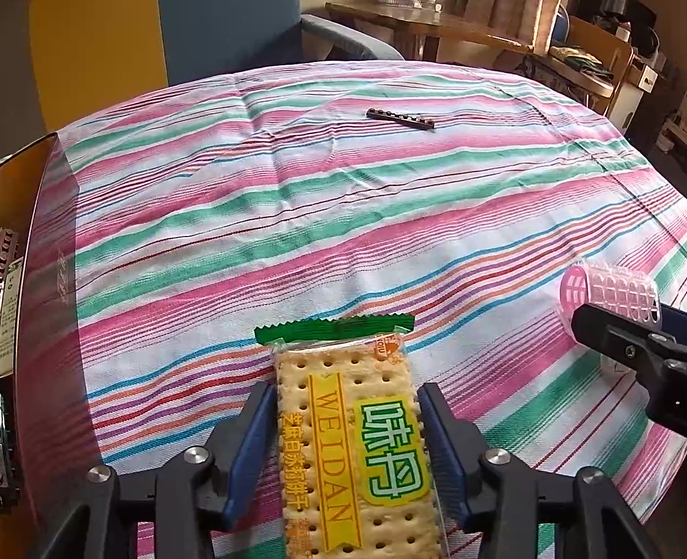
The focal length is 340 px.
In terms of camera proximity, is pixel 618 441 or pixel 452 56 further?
pixel 452 56

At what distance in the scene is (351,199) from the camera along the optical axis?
203 millimetres

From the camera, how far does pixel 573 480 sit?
6.2 centimetres

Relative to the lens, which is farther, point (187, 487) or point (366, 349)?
point (366, 349)

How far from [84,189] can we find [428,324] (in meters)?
0.267

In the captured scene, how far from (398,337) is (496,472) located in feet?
0.208

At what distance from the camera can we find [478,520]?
5.9cm

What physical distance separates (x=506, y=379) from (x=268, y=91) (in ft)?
1.101

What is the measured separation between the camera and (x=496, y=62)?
2.953ft

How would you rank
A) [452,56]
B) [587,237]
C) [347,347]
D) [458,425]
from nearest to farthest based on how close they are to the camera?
[458,425] < [347,347] < [587,237] < [452,56]

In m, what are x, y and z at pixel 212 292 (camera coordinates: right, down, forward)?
(-0.062, 0.006, 0.152)

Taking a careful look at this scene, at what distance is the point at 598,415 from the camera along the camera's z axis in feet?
0.380

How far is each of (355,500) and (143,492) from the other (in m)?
0.059

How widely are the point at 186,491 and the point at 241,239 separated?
0.136 metres

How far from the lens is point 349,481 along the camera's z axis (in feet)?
0.284

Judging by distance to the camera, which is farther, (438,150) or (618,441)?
(438,150)

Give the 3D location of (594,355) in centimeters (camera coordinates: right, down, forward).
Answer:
(12.9, 3.7, 13.7)

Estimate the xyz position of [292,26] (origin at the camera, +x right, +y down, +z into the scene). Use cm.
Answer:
(-13.6, -68.2, 72.4)

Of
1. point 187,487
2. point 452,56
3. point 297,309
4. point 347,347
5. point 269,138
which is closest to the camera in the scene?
point 187,487

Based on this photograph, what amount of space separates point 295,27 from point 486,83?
610mm

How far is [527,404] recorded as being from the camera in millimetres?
121

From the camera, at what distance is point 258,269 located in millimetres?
163

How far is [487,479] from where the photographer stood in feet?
0.219
